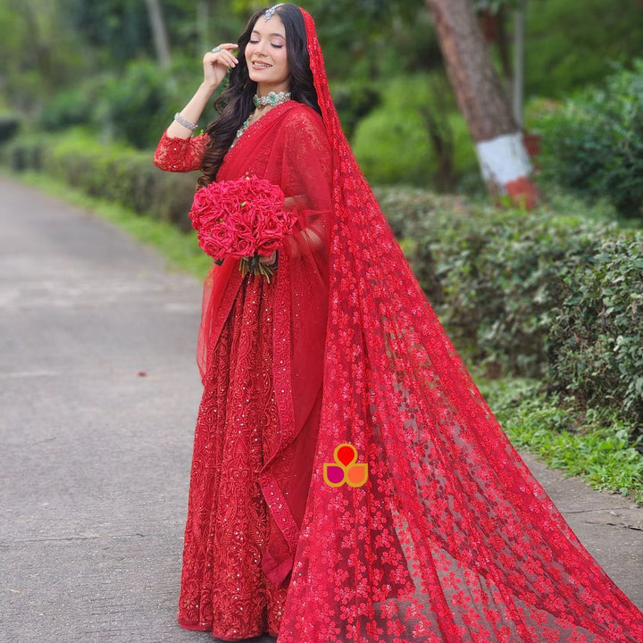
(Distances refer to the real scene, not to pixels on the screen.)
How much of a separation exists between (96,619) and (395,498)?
113 centimetres

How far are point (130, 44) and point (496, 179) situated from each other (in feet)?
83.3

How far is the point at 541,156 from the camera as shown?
8.72 m

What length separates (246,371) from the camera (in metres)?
3.12

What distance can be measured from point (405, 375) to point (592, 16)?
15358 millimetres

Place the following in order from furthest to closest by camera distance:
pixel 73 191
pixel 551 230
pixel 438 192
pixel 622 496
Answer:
pixel 73 191 → pixel 438 192 → pixel 551 230 → pixel 622 496

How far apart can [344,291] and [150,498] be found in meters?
1.88

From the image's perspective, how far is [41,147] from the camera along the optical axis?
1134 inches

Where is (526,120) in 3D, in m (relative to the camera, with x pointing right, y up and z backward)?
(3.26, 3.21, -15.24)

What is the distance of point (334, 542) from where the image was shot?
9.46ft

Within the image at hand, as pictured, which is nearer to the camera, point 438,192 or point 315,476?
point 315,476

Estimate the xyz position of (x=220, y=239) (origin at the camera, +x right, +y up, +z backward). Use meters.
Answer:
(-0.31, 0.25, -2.97)

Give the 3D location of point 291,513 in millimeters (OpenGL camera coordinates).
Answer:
(-96, -613, -3064)

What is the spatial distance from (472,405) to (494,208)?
407 centimetres

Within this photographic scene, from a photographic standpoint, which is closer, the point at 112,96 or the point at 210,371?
the point at 210,371

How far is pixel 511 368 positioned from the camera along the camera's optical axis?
609 centimetres

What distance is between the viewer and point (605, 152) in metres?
7.68

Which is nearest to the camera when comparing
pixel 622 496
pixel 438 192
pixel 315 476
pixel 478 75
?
pixel 315 476

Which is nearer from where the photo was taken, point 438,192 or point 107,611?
point 107,611

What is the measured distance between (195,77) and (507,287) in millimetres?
15259

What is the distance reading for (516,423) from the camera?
525 centimetres

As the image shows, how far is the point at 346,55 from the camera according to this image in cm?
1736

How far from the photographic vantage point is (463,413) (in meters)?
3.18
